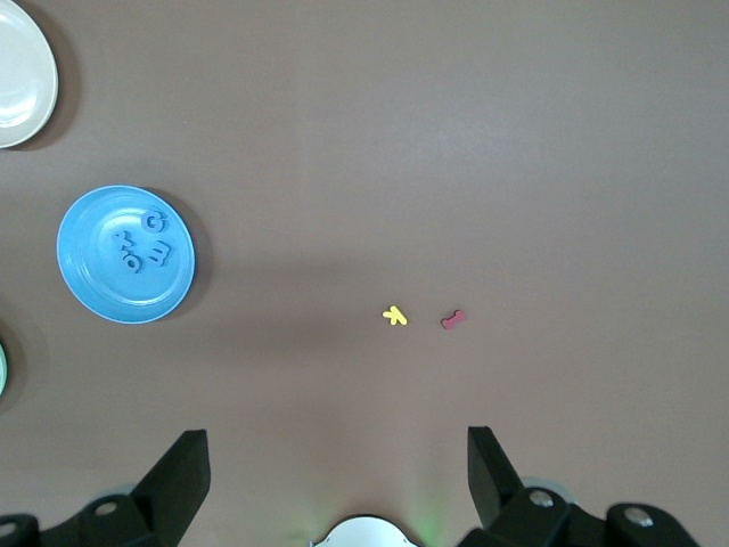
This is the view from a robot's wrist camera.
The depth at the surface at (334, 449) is 69.6 centimetres.
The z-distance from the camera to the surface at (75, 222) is 61.6 centimetres.
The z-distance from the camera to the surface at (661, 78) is 57.7 centimetres.
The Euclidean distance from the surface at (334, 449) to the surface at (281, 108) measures 51.6 centimetres.
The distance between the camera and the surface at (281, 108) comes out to 59.9 centimetres.
